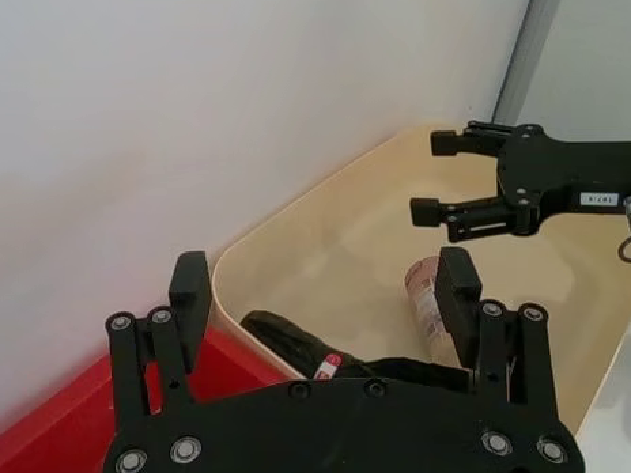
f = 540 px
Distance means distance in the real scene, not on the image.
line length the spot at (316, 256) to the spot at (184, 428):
15.2 in.
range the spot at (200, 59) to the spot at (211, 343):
6.5 in.
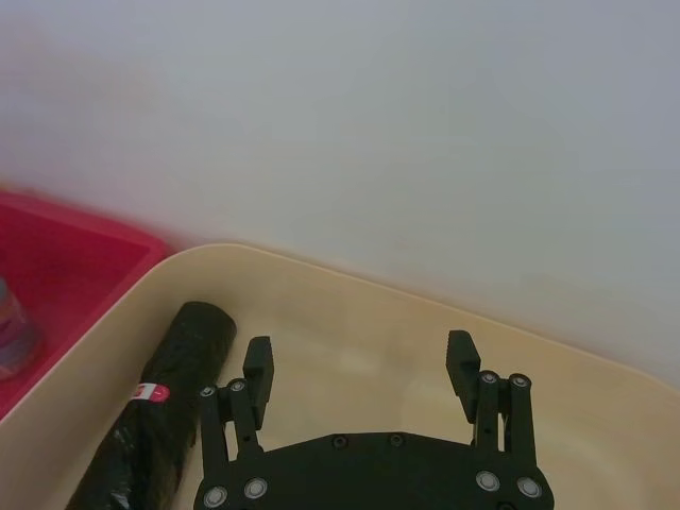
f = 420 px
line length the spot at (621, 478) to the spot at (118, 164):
14.8 in.
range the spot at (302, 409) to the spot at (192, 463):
3.0 in.
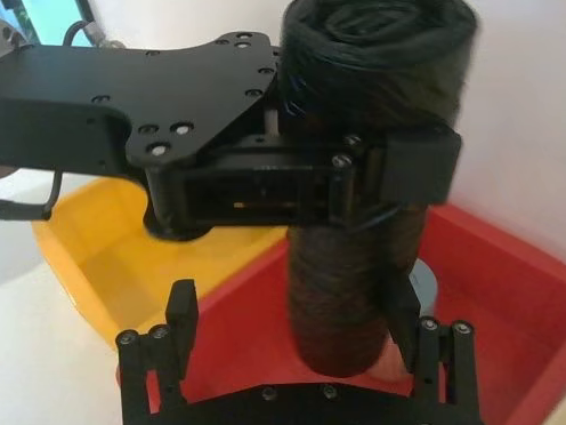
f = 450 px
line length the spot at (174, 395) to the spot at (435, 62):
4.5 in.
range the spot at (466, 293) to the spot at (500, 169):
3.9 in.
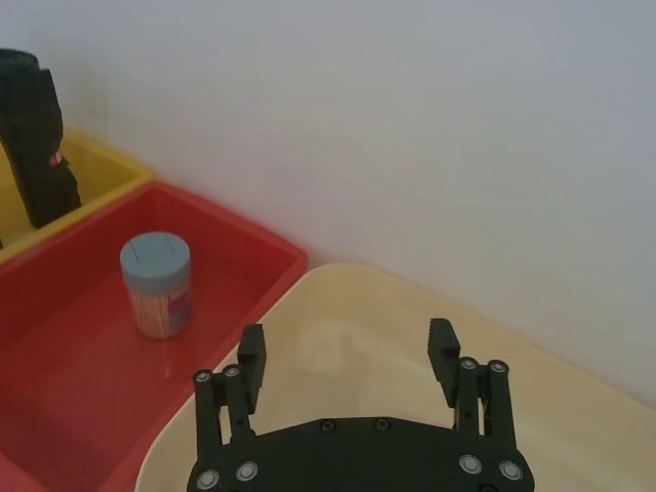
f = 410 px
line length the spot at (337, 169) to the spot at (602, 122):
6.5 in.
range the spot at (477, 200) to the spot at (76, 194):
14.8 in.
